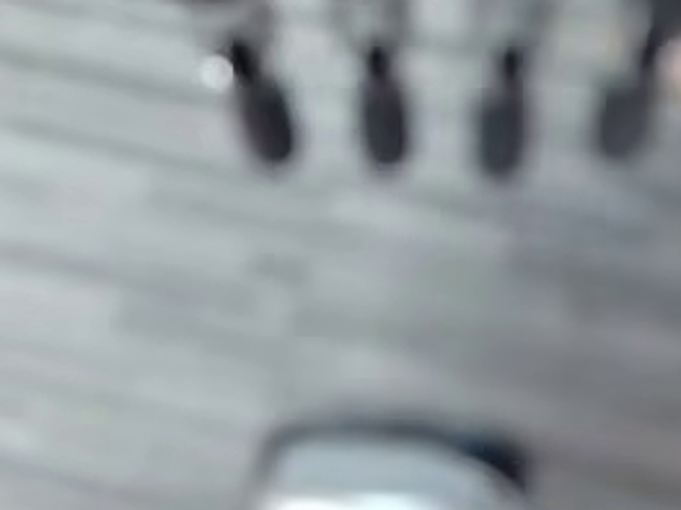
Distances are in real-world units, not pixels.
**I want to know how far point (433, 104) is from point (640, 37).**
50.3 cm

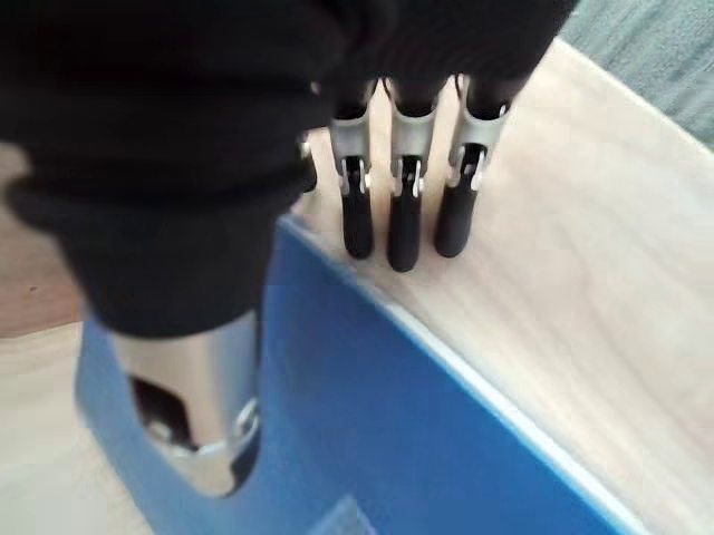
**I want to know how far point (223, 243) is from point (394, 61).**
5.0 cm

